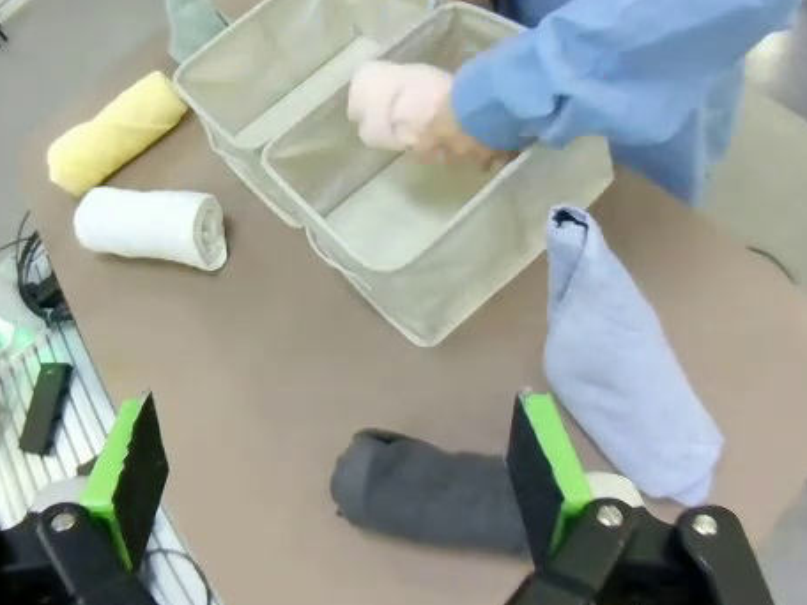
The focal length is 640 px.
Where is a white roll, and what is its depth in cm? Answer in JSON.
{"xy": [137, 225], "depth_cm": 74.9}
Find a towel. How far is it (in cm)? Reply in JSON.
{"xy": [397, 101], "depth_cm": 56.3}
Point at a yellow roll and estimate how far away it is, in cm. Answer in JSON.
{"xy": [146, 114], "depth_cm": 89.2}
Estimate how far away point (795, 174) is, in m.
1.455
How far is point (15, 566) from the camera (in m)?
0.087
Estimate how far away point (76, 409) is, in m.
0.907
